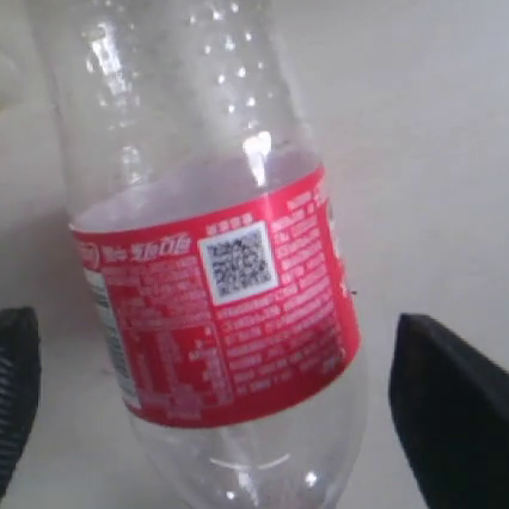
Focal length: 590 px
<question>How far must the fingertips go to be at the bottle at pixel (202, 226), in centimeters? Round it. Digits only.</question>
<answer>3</answer>
